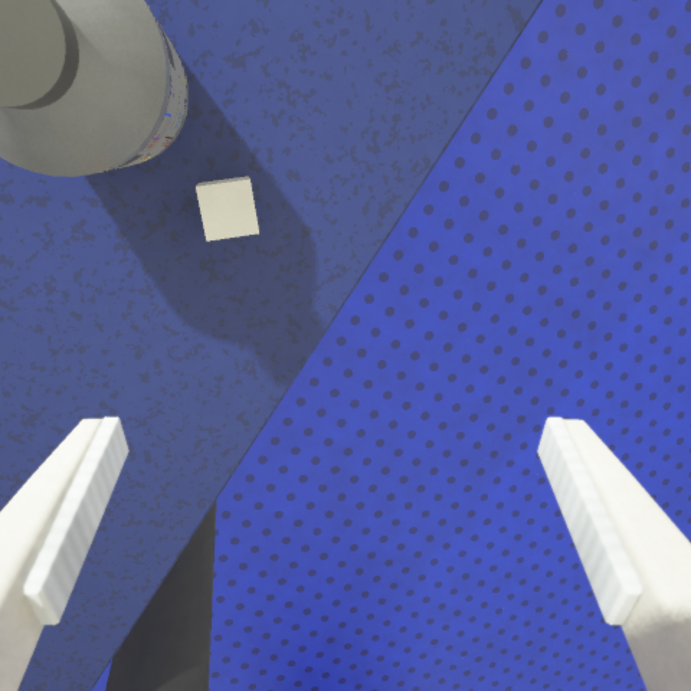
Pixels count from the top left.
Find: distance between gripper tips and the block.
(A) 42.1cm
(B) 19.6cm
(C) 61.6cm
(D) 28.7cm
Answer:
B
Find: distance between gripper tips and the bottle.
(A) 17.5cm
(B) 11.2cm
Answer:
B
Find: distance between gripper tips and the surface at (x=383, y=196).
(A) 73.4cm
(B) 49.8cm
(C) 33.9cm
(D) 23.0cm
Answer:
D
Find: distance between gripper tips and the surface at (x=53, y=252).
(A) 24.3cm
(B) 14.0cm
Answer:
A
